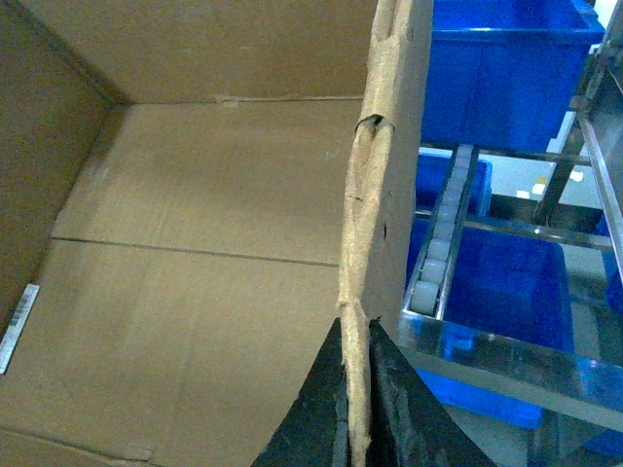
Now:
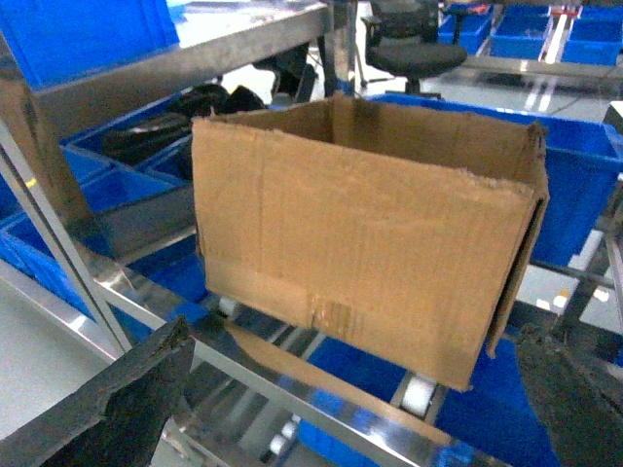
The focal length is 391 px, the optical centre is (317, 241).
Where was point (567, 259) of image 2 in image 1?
[544, 144]
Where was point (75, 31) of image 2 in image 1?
out of view
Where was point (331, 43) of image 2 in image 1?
out of view
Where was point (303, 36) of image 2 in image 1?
out of view
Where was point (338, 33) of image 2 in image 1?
out of view
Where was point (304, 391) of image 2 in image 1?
hidden
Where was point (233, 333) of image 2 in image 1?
hidden
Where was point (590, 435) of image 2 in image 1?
on the gripper
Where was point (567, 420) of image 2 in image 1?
on the gripper
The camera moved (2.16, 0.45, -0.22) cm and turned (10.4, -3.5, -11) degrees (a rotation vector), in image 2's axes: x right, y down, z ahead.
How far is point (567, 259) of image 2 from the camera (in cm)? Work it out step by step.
Same point in image 1: (544, 144)
Lens distortion: small
Corrected for the turn = (544, 144) rotated by (-10.4, 3.5, 11) degrees = (581, 262)
Disparity in x = 581 − 567 = 14 px
Pixels from centre = 581 − 317 = 264 px
Depth = (focal length × move right − pixels from centre × move ahead) ÷ disparity = (391 × 2.16 − 264 × (-0.22)) ÷ 14 = (844.56 − (-58.08)) ÷ 14 = 902.64 ÷ 14 = 64.5 cm
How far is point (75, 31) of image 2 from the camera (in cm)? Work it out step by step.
Same point in image 1: out of view, so can't triangulate
Estimated depth ≈ 54.0 cm
